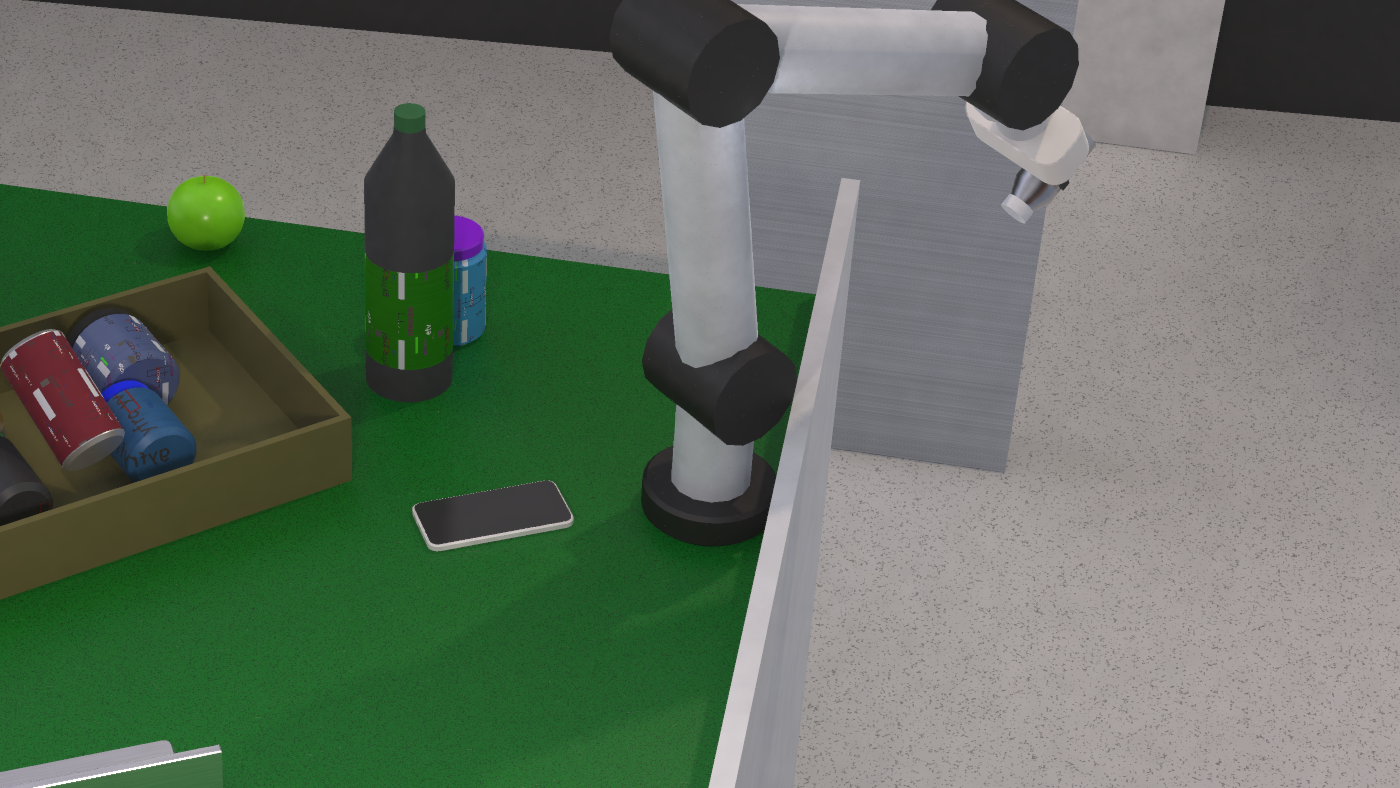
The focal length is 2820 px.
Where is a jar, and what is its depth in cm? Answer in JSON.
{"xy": [148, 432], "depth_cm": 264.9}
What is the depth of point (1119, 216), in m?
4.776
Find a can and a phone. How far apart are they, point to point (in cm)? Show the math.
Can: pixel (62, 399), depth ~ 261.5 cm
Phone: pixel (492, 515), depth ~ 268.2 cm
Gap in the image plane ~ 40.9 cm
Depth gap = 268.2 - 261.5 = 6.7 cm
Distance = sqrt(gap in the image plane**2 + depth gap**2) = sqrt(40.9**2 + 6.7**2) = 41.4 cm
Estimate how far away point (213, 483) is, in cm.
262.7
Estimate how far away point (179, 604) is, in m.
2.562
